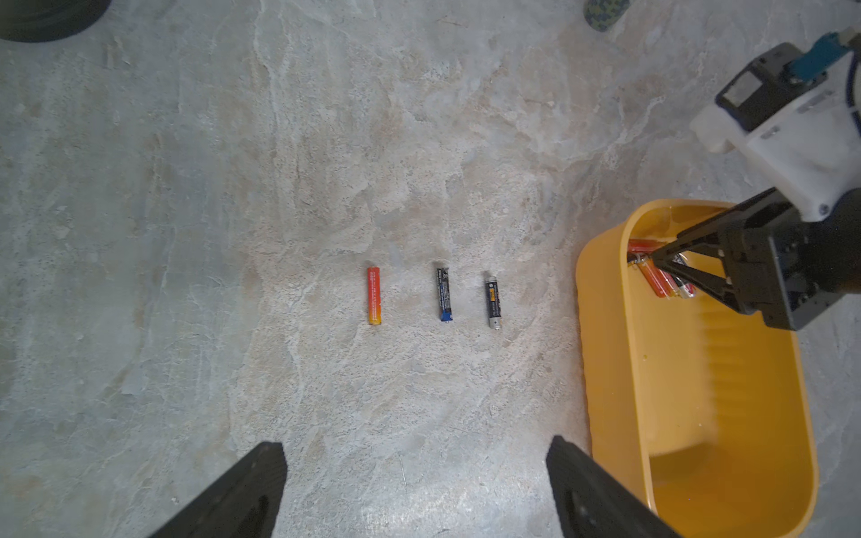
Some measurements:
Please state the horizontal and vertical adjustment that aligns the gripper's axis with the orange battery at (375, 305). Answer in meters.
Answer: left 0.035 metres, down 0.034 metres
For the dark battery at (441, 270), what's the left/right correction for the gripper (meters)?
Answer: right 0.017 metres
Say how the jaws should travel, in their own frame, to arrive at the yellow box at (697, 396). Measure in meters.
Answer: right 0.271 metres, down 0.141 metres, forward 0.150 metres
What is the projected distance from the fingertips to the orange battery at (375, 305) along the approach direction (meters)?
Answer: 0.135 metres
